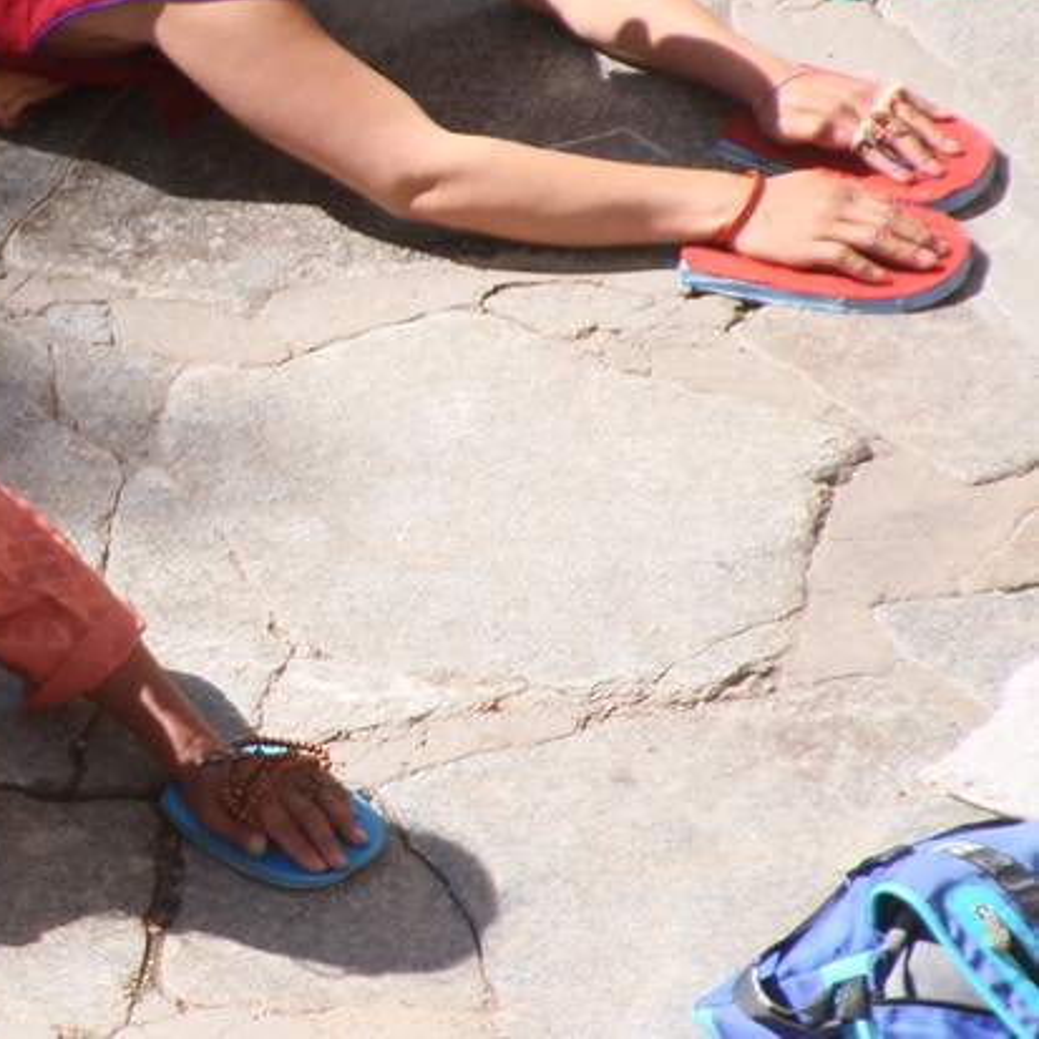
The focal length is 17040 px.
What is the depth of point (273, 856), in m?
14.530
